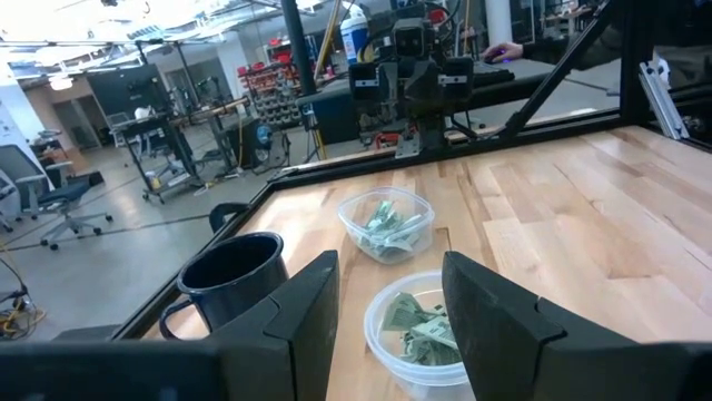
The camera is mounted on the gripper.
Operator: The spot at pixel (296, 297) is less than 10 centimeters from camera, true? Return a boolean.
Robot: True
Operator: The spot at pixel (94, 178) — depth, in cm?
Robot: 380.0 centimeters.
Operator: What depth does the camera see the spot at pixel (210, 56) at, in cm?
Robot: 377.6 centimeters.
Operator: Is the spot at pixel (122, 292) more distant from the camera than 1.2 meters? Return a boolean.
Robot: True
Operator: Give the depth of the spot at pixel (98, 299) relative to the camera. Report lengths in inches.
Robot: 82.4 inches.
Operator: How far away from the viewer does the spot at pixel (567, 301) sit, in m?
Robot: 0.254 meters.
